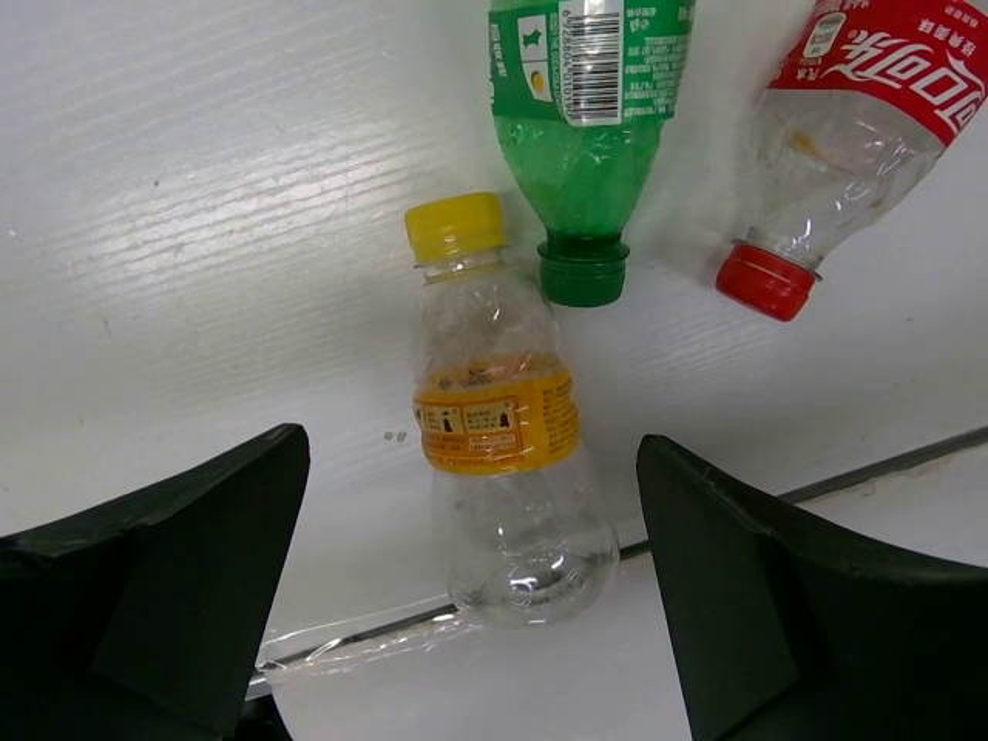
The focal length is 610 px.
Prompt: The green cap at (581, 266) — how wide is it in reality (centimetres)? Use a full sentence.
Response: Measured across, the green cap at (581, 266) comes to 2.9 cm.

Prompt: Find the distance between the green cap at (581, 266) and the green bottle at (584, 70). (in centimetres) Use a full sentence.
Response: A string stretched from the green cap at (581, 266) to the green bottle at (584, 70) would measure 6.3 cm.

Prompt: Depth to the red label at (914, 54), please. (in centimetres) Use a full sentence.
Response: Measured from the camera, the red label at (914, 54) is 16.7 cm away.

